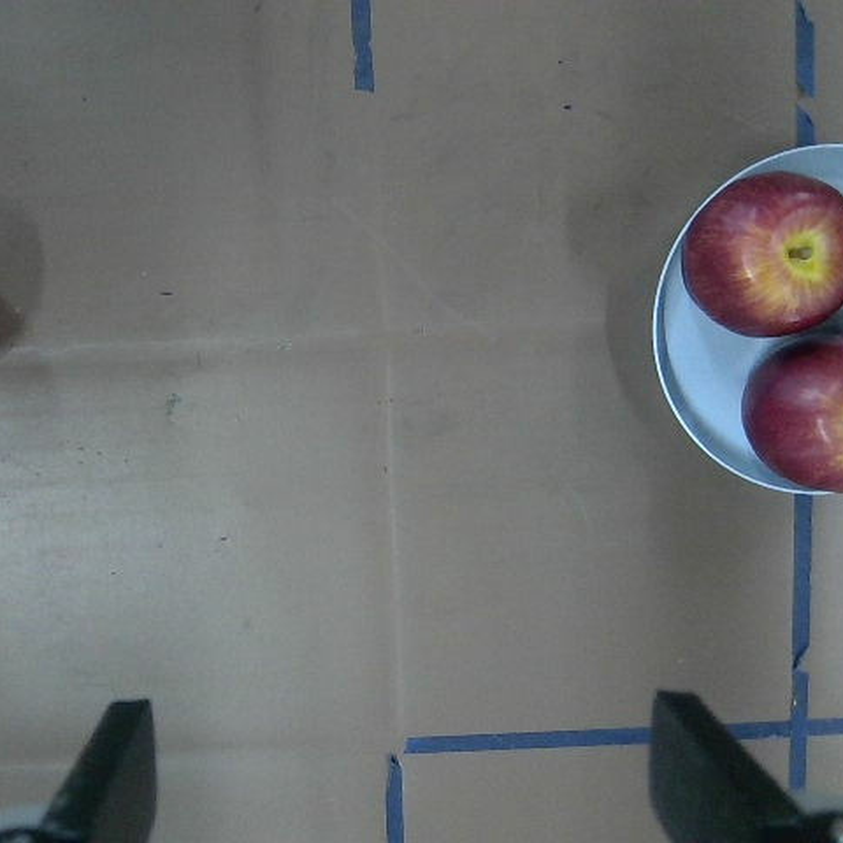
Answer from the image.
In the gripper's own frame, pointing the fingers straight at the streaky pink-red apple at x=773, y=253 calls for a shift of 19 centimetres to the right and 11 centimetres up.
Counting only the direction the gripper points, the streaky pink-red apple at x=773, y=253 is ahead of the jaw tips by 23 centimetres.
